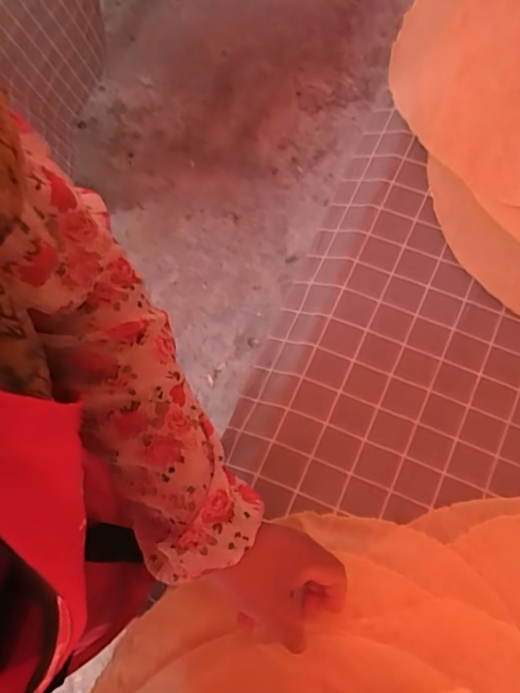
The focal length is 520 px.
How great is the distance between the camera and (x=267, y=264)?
4.466 ft

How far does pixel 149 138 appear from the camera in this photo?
5.201 ft

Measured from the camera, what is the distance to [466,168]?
546 mm

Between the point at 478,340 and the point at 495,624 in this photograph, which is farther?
the point at 478,340

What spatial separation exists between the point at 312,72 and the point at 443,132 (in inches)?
44.11

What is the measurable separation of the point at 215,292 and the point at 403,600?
3.407 ft

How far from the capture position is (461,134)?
1.820 ft

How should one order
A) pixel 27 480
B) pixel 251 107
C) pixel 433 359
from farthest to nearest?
pixel 251 107 → pixel 433 359 → pixel 27 480

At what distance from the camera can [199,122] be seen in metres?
1.563

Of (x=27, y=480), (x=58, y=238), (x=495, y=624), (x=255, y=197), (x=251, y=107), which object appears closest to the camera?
(x=27, y=480)

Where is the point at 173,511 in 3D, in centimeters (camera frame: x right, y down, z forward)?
(-5.5, 10.9, 34.2)

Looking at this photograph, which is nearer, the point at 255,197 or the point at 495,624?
the point at 495,624

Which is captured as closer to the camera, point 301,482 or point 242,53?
point 301,482

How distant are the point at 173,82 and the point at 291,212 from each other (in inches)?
21.52

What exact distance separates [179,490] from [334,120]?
1.368m

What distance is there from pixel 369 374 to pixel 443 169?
0.234m

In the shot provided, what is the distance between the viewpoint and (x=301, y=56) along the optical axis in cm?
156.7

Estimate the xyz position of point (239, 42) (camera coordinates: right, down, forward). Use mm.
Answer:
(-49, -908, 1654)

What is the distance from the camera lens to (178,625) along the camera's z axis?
1.404 ft

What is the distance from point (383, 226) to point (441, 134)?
12.2 cm

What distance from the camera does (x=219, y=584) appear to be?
13.76 inches

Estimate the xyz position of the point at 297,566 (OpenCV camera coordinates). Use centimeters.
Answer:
(2.8, 15.8, 36.1)

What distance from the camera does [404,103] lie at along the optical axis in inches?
23.22
